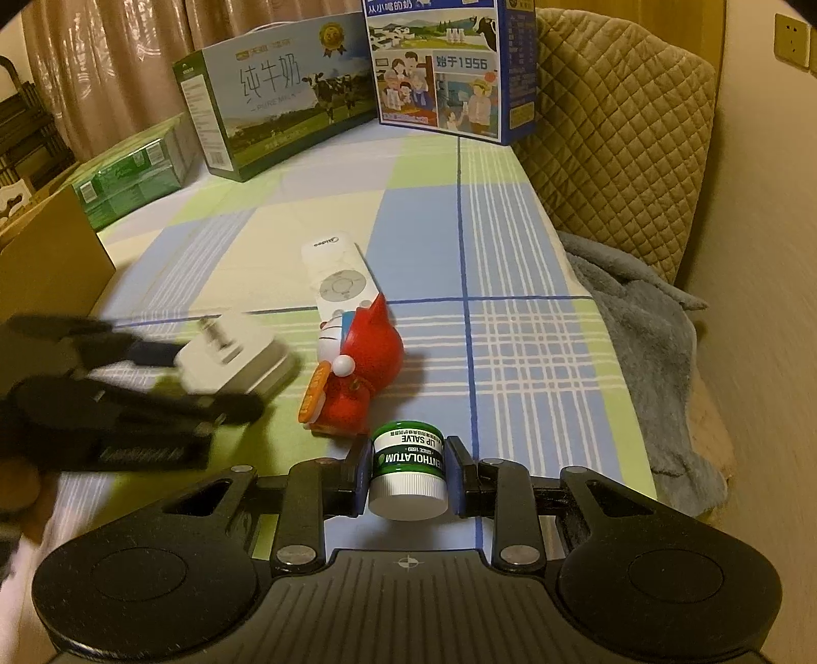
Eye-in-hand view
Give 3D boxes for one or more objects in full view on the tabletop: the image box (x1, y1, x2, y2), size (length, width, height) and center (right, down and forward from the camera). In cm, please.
red toy figurine: [298, 294, 404, 437]; [6.3, 3.8, 4.6]; [-2.4, 2.3, 18.7] cm

